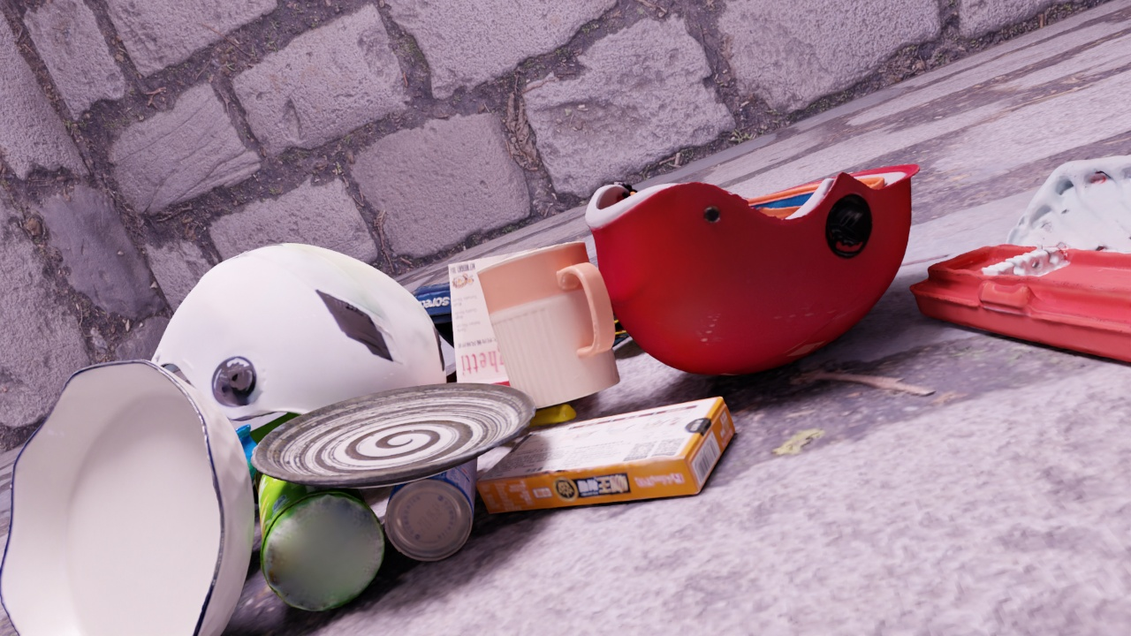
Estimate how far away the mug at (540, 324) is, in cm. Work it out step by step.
Edge pixels: (532, 251), (577, 398)
True size ≈ 11.0 cm
Size in the image = √((577 - 532)² + (398 - 251)²) = 154 px
Focal length ≈ 810 px
Depth = focal length × true size / size in the image = 810 × 11.0 / 154 = 57.9 cm
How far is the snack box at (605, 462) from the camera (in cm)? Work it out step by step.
Edge pixels: (476, 486), (731, 440)
True size ≈ 16.3 cm
Size in the image = √((731 - 476)² + (486 - 440)²) = 259 px
Depth = focal length × true size / size in the image = 810 × 16.3 / 259 = 51.0 cm
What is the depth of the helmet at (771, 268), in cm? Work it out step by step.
Edge pixels: (597, 262), (908, 241)
True size ≈ 22.6 cm
Size in the image = √((908 - 597)² + (262 - 241)²) = 312 px
Depth = focal length × true size / size in the image = 810 × 22.6 / 312 = 58.7 cm
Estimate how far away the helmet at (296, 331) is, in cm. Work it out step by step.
Edge pixels: (150, 361), (419, 302)
True size ≈ 24.4 cm
Size in the image = √((419 - 150)² + (361 - 302)²) = 275 px
Depth = focal length × true size / size in the image = 810 × 24.4 / 275 = 71.9 cm
